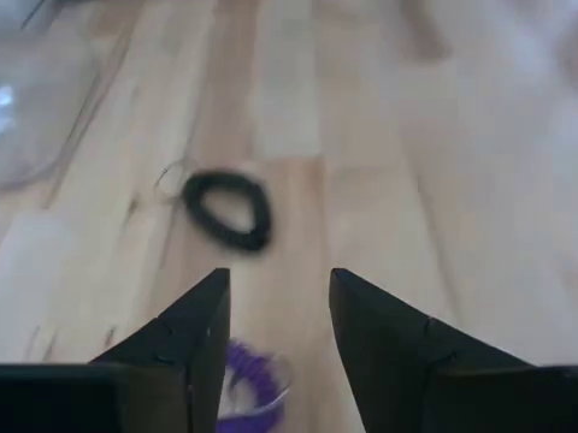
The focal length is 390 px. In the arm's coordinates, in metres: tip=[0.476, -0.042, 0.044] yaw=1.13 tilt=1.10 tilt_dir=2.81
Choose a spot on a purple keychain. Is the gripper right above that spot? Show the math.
Purple keychain: at (257, 375)
Going straight down, the gripper lands at: (303, 359)
Gap right in the image ≈ -0.018 m
Gap up in the image ≈ -0.005 m
Image right, in the arm's axes = (cos(yaw), sin(yaw)) = (cos(1.13), sin(1.13)) = (0.427, 0.904)
Image up, in the arm's axes = (-sin(yaw), cos(yaw)) = (-0.904, 0.427)
Move = gap right × image right + gap up × image up = -0.018 × (0.427, 0.904) + (-0.005) × (-0.904, 0.427) = (-0.003, -0.018) m
Goal = tip + move = (0.476, -0.042) + (-0.003, -0.018) = (0.473, -0.060) m
Length of the move = √((-0.003)² + (-0.018)²) = 0.018 m
Lined up (within 0.02 m)? 0.018 < 0.02, so yes
